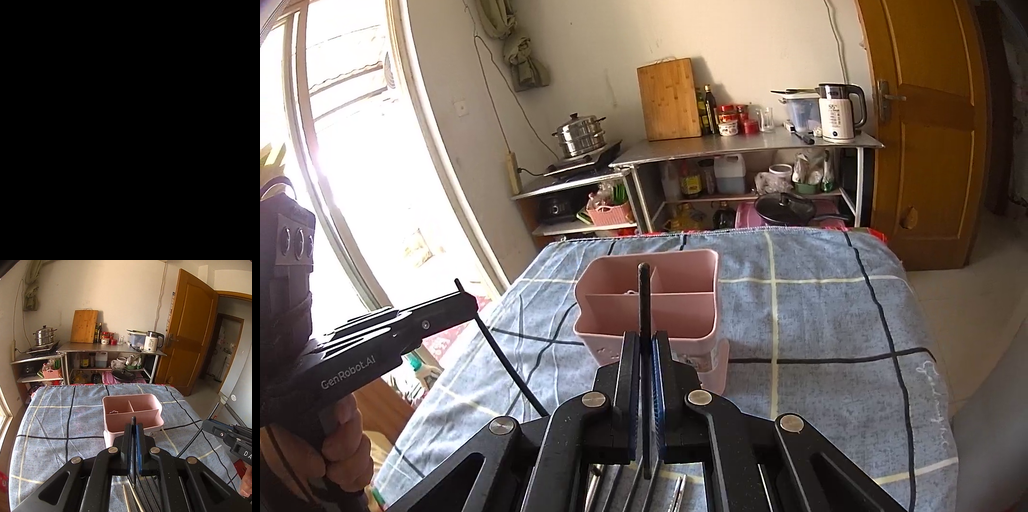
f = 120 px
Can you tell how much farther the camera is from the metal shelf at 111,351 than from the surface at 218,454?
A) 178.5 centimeters
B) 88.8 centimeters
B

How far off is the surface at 62,427 from whoever took this picture?
A) 34.7 centimeters
B) 18.3 centimeters
C) 65.7 centimeters
A

Compared to the surface at 91,437, how much farther from the lens is the wooden door at 190,337?
A) 68.6 centimeters
B) 101.4 centimeters
B

In terms of distance to the camera, which is greater: the table at 59,424 or the pink divided utensil basket at 132,413?
A) the pink divided utensil basket
B) the table
B

